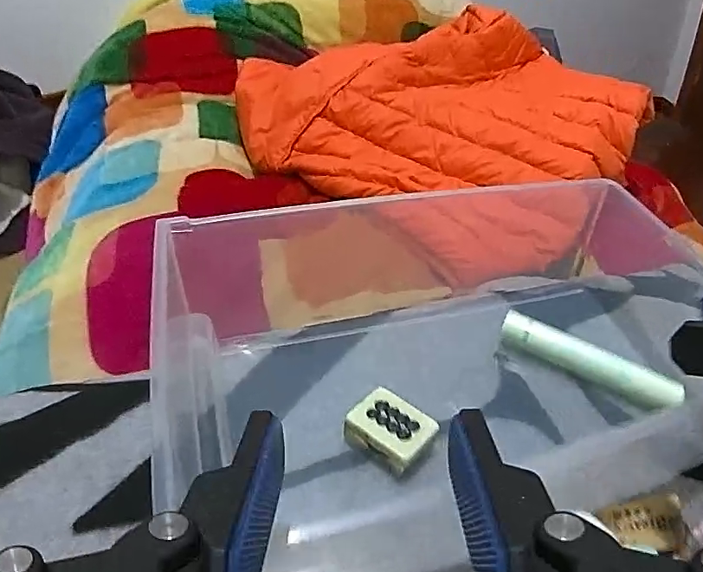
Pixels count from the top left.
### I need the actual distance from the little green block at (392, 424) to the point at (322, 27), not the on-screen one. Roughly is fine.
74 centimeters

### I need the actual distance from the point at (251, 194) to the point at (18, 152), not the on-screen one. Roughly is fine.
48 centimeters

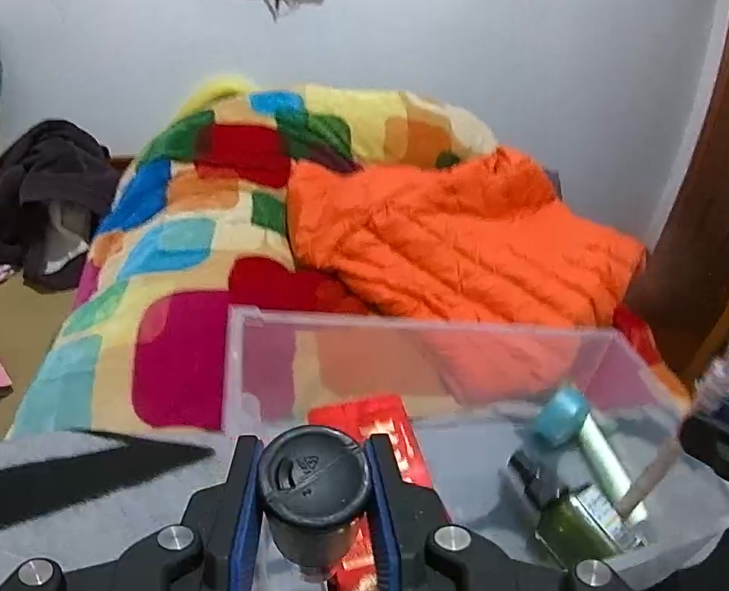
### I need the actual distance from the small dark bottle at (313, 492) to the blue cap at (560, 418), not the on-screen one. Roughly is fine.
24 centimeters

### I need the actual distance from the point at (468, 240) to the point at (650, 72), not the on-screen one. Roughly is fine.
190 centimeters

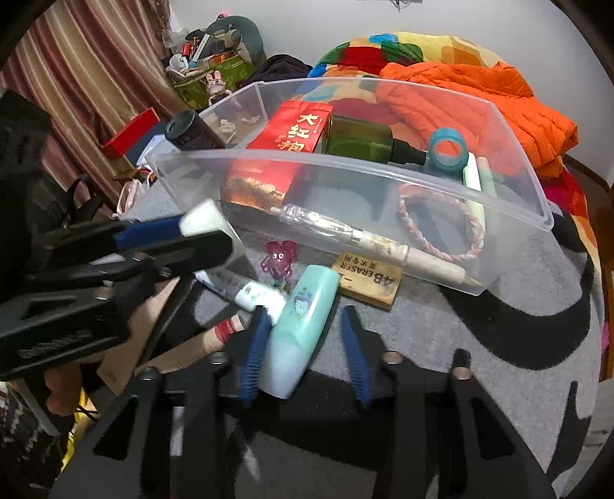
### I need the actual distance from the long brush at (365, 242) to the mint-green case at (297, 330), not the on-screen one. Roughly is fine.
6 centimeters

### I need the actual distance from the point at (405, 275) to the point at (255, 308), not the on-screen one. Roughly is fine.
9 centimeters

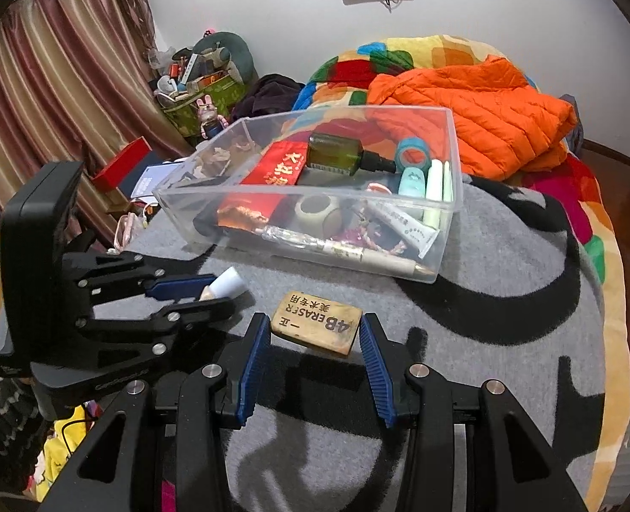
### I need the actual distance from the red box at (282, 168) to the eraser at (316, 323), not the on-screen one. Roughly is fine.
19 centimeters

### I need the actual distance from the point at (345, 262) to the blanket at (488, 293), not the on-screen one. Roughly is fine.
11 centimeters

